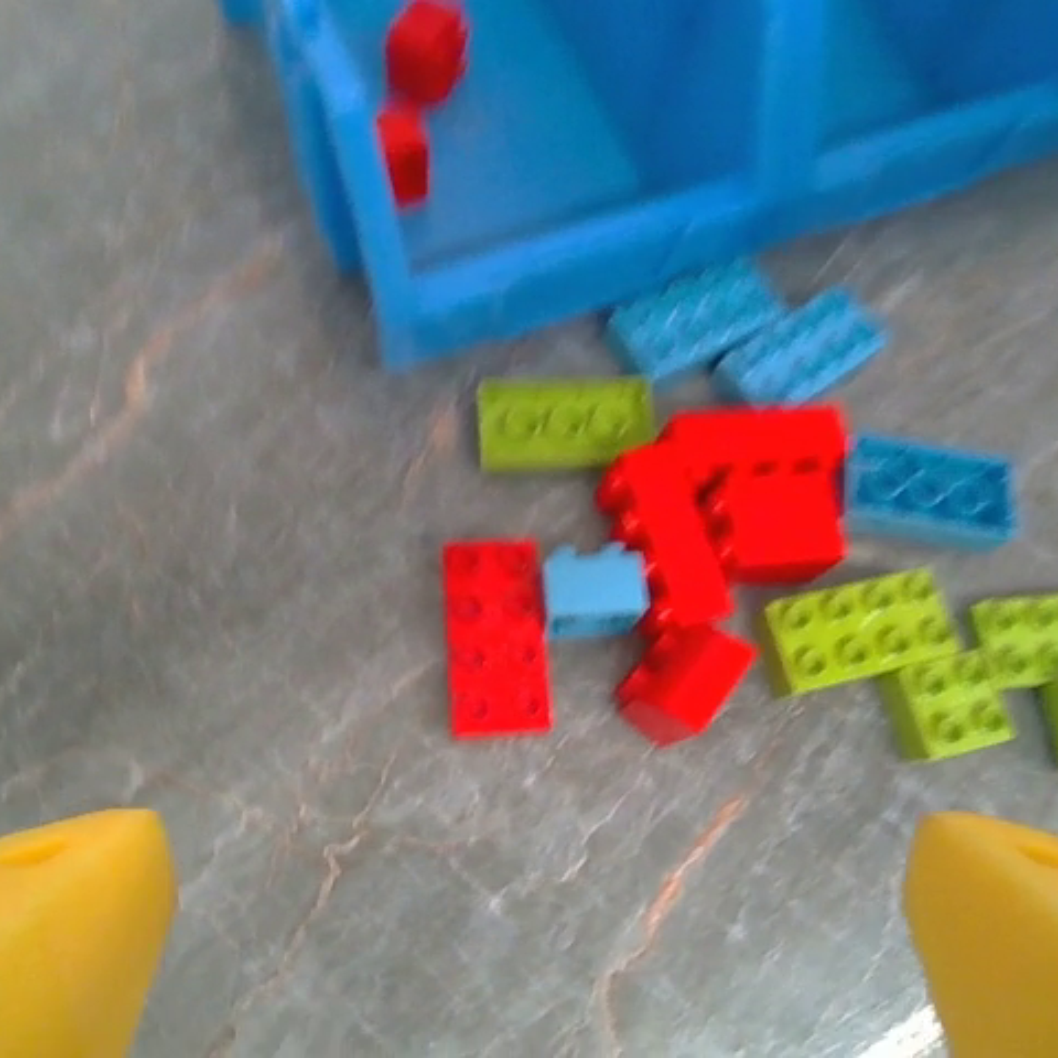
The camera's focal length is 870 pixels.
In camera coordinates, the blue three-compartment bin at (627, 144) has a depth of 37.2 cm.
In camera coordinates, the light blue brick at (596, 594) has a depth of 27.7 cm.
Side to side, the width of the light blue brick at (596, 594) is about 3.3 cm.
